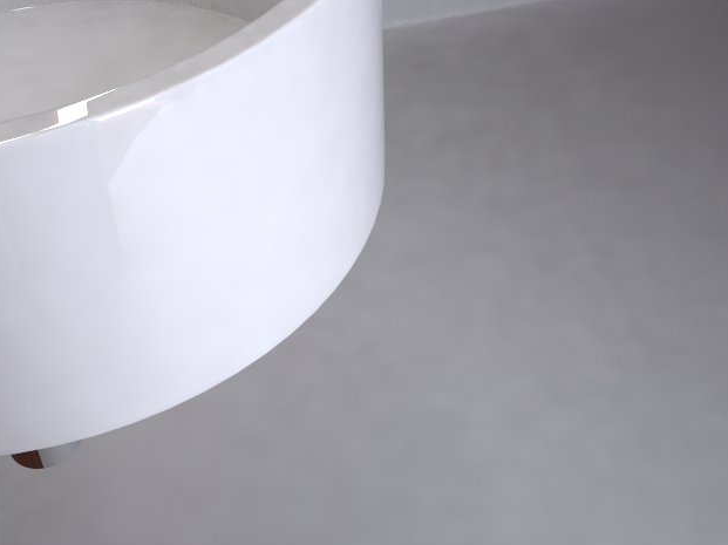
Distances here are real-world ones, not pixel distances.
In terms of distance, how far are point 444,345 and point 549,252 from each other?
25 cm

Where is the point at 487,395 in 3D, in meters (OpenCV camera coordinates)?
(0.16, 0.16, 1.39)

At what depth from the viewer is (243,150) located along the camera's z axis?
42cm

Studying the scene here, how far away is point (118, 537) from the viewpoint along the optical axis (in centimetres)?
124

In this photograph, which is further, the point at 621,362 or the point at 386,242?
the point at 386,242

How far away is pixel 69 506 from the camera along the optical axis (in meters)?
1.27

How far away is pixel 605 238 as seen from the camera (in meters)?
1.60

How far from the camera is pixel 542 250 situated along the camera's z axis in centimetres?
159

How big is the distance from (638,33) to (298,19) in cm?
174

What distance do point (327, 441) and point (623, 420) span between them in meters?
0.38

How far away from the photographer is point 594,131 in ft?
5.90

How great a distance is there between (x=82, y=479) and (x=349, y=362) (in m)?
0.38

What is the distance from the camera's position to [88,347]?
0.44 metres

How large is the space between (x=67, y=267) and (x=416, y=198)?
1299 millimetres

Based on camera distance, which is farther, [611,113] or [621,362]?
[611,113]

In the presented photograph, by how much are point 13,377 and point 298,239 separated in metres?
0.14

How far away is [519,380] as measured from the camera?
140 centimetres

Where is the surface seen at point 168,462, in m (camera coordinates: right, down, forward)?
(-0.25, 0.24, 1.32)

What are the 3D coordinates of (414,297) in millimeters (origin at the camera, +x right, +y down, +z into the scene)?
(73, 35, 1520)

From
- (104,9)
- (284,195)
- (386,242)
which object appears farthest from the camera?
(386,242)

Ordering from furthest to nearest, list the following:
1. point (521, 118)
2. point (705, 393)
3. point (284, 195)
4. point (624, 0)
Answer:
1. point (624, 0)
2. point (521, 118)
3. point (705, 393)
4. point (284, 195)

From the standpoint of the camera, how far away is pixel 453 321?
1483 millimetres

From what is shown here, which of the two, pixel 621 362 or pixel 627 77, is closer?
pixel 621 362
